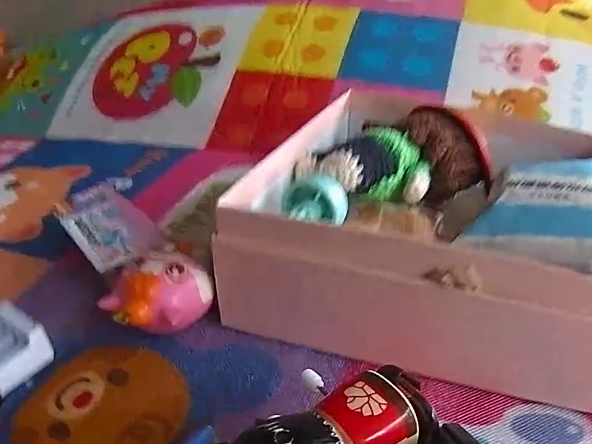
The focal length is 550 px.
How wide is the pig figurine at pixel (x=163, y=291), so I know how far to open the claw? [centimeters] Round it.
Around 4 centimeters.
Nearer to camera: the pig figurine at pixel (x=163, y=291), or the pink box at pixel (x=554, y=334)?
The pink box.
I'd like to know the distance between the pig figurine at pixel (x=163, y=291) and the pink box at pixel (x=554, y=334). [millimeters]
Around 169 millimeters.
